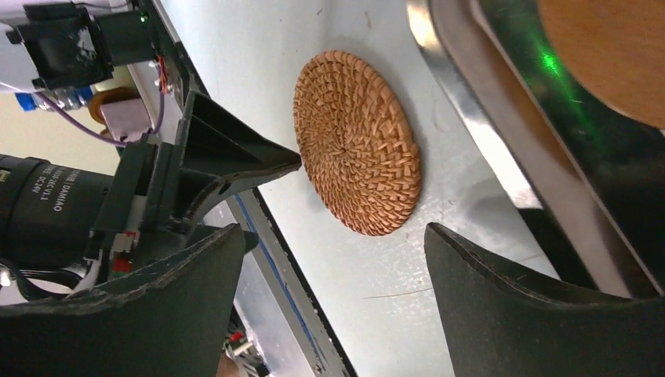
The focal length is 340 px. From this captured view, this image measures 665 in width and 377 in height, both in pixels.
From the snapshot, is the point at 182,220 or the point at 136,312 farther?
the point at 182,220

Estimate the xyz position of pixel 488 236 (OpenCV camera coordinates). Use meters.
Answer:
(0.063, 0.019, 0.140)

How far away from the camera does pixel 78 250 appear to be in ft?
0.503

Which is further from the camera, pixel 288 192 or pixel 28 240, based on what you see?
pixel 288 192

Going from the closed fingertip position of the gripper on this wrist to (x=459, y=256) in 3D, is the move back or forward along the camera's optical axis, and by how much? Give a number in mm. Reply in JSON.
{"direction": "back", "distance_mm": 42}

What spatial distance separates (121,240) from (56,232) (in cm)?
3.9

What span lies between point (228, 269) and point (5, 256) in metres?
0.103

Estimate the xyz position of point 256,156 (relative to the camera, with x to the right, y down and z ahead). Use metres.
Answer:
(-0.048, -0.020, 0.204)

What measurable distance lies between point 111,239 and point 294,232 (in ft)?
0.626

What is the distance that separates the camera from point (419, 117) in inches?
5.76

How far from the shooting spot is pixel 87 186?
0.533ft

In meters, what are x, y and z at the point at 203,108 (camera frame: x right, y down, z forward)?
(-0.075, -0.046, 0.192)

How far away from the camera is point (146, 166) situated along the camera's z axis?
7.23 inches

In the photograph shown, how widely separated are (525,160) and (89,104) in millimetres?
860

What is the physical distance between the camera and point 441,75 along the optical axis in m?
0.119

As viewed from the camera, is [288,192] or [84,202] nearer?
[84,202]

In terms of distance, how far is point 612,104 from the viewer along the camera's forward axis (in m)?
0.083

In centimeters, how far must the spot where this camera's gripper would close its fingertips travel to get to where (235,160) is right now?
7.9

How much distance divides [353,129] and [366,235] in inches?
2.89

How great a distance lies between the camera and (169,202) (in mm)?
130

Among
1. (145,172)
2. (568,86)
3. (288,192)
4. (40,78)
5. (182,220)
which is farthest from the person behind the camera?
(40,78)

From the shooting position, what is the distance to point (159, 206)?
0.128 metres

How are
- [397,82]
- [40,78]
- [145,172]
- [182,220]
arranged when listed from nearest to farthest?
1. [182,220]
2. [397,82]
3. [145,172]
4. [40,78]

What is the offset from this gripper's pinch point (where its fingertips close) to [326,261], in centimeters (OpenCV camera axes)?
(-0.7, 4.4, 13.6)

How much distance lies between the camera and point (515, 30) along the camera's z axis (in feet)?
0.334

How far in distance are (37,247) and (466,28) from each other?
0.195 m

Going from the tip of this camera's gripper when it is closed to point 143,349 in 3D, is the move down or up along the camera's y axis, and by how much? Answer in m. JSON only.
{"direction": "down", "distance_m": 0.017}
